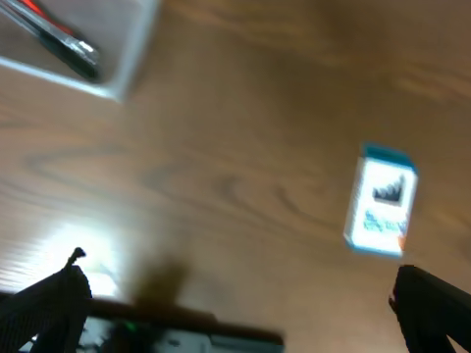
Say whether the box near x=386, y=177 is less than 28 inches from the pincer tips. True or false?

true

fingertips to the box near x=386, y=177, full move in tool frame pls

8.0 inches to the right / 4.6 inches down / 13.0 inches forward

